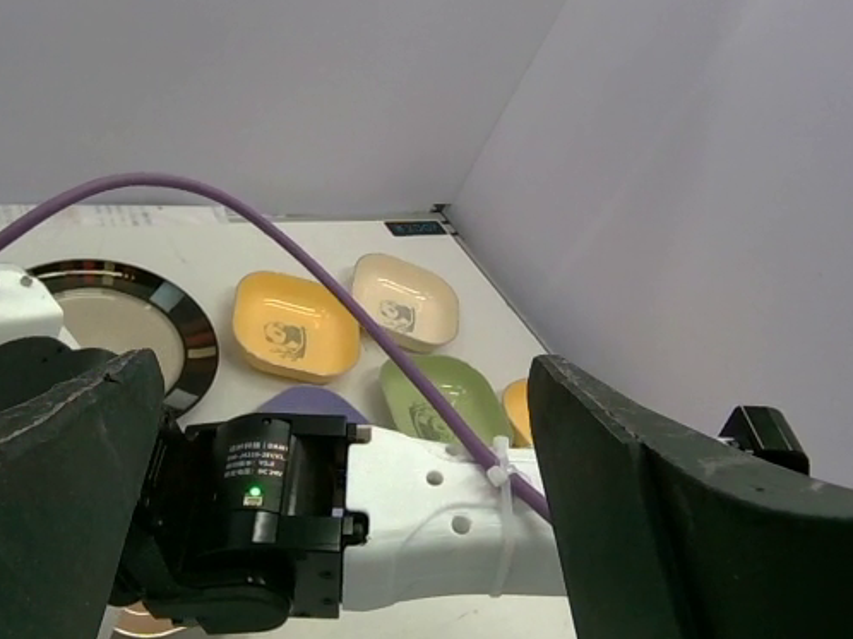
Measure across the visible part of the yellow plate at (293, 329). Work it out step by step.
Actual span ≈ 14.3 cm
Opposite edges: (233, 313), (358, 342)
Apparent span = sqrt((358 - 233)^2 + (342 - 313)^2) = 128 px
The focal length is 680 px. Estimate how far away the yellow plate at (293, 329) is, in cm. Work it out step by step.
Distance = focal length * actual span / apparent span = 680 * 14.3 / 128 = 76.0 cm
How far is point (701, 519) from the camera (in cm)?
7.2
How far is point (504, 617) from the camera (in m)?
0.603
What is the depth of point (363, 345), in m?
0.801
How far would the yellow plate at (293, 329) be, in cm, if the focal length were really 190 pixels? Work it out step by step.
Distance = focal length * actual span / apparent span = 190 * 14.3 / 128 = 21.2 cm
